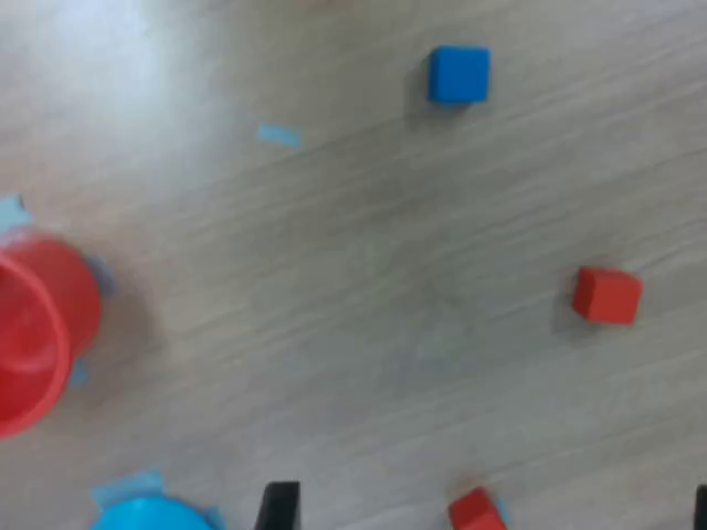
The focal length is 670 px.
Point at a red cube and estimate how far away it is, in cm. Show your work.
Position in the image: (608, 293)
Edge pixels: (604, 322), (611, 270)
Apparent span = √((611 − 604)² + (322 − 270)²) = 52 px
Physical span ≈ 3.0 cm
Distance from the camera = focal length × physical span ÷ apparent span = 670 × 3.0 ÷ 52 = 38.7 cm
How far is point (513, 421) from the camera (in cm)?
41.3
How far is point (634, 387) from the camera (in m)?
0.411
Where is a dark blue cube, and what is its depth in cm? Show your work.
Position in the image: (460, 71)
Edge pixels: (429, 75), (489, 75)
Apparent span = 489 − 429 = 60 px
Physical span ≈ 3.1 cm
Distance from the camera = focal length × physical span ÷ apparent span = 670 × 3.1 ÷ 60 = 34.6 cm
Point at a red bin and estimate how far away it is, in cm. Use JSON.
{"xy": [50, 298], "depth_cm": 30.8}
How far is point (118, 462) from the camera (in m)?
0.409
